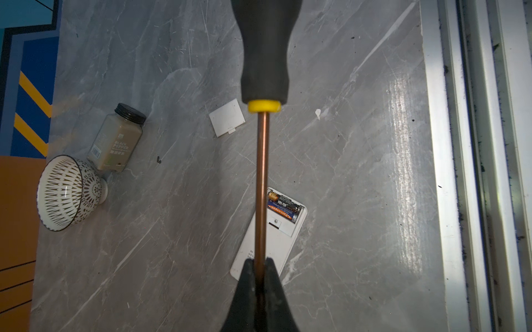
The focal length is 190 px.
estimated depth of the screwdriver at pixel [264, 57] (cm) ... 6.6
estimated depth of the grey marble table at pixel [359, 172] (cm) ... 22.8
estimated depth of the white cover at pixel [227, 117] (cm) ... 28.3
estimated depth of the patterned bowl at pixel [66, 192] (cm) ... 34.1
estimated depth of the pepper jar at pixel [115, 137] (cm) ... 29.8
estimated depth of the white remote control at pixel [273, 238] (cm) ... 23.4
